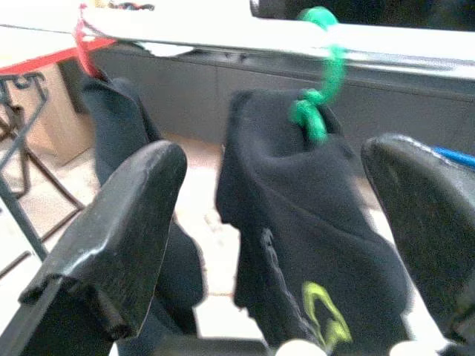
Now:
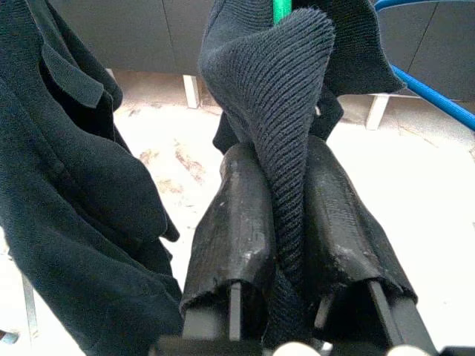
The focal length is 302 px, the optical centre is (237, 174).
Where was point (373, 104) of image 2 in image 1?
hidden
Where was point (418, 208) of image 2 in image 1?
hidden
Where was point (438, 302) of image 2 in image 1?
out of view
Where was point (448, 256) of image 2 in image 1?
out of view
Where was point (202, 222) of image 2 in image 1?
on the gripper
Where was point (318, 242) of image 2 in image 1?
on the gripper
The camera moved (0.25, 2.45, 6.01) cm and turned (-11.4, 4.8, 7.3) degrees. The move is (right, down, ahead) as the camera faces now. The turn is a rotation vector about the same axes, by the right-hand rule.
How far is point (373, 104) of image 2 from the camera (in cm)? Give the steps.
Match in image 1: hidden, so can't triangulate
Depth by eye ≈ 105.0 cm
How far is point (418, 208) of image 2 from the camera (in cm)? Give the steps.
Match in image 1: hidden, so can't triangulate
Depth by eye ≈ 92.8 cm
